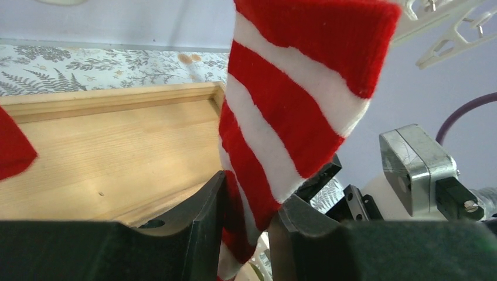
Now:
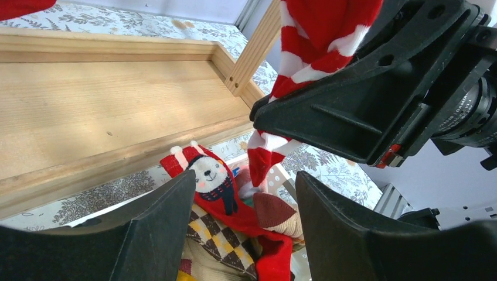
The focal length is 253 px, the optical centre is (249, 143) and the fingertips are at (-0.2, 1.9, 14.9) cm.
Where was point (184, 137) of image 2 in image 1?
[174, 193]
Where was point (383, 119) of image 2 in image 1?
out of view
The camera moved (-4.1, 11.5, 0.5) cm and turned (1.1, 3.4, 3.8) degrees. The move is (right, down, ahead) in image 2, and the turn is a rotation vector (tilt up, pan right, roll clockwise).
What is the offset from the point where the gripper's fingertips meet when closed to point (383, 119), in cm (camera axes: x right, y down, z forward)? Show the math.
Same point in image 1: out of view, so can't triangulate
Depth ≈ 15.6 cm
Right of the camera = (x − centre x) × depth ÷ focal length = (383 − 249) × 15.6 ÷ 253 = 8.3 cm
Down from the camera = (y − centre y) × depth ÷ focal length = (119 − 143) × 15.6 ÷ 253 = -1.5 cm
Offset = (right, down, depth) − fingertips = (8.3, -1.5, 15.6) − (-0.2, 1.9, 14.9) = (8.5, -3.4, 0.7) cm
Between the fingers? no
